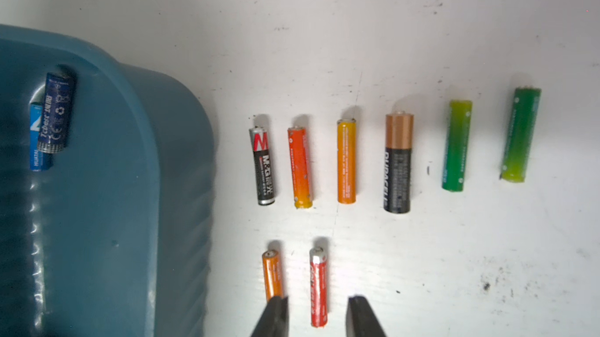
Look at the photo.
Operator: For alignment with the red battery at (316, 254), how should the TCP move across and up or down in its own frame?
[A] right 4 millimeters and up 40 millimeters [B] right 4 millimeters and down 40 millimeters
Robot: B
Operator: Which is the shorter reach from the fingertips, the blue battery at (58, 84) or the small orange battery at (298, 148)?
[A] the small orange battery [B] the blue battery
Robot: A
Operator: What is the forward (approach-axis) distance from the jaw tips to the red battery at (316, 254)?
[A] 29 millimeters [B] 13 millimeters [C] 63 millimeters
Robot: C
